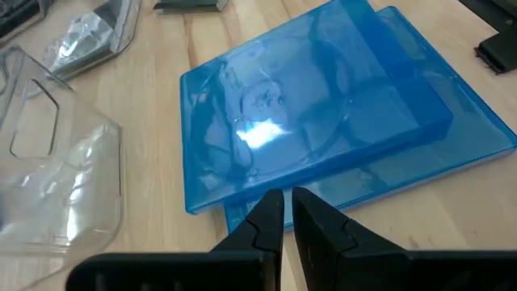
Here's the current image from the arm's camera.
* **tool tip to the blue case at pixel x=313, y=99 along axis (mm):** 78
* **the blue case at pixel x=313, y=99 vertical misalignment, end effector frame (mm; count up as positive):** 26
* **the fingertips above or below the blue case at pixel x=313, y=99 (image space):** below
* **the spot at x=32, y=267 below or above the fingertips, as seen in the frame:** below
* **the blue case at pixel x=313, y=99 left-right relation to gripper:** right
